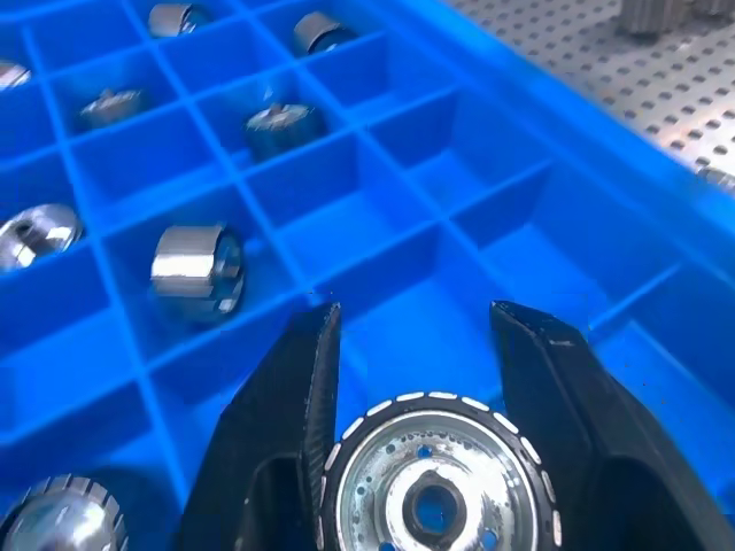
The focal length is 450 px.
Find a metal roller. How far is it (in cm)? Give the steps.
Position in the image: (198, 270)
Edge pixels: (198, 227), (198, 321)
Apparent size = 321 − 227 = 94 px
True size ≈ 3.3 cm
Depth = focal length × true size / apparent size = 450 × 3.3 / 94 = 15.8 cm
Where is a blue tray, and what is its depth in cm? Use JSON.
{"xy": [463, 184], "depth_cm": 20.1}
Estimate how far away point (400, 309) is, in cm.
16.1
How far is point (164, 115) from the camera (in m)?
0.19
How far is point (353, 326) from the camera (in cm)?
15.9
